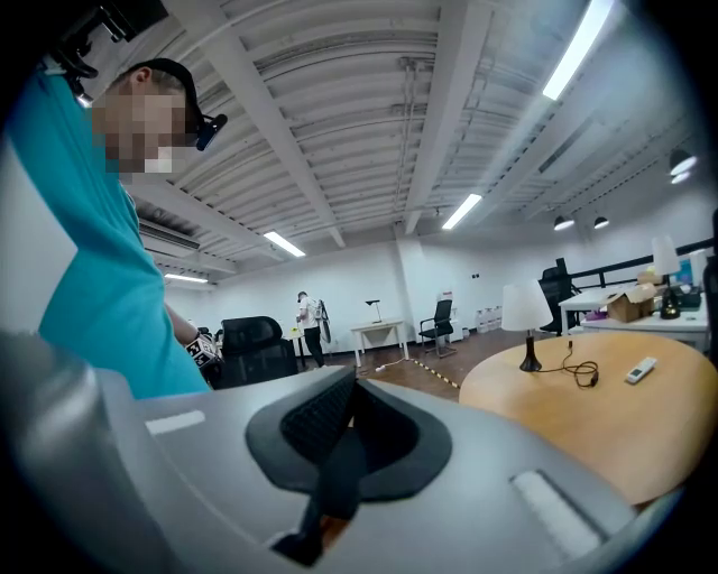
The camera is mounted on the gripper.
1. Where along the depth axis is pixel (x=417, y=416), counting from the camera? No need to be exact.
2 in or so.
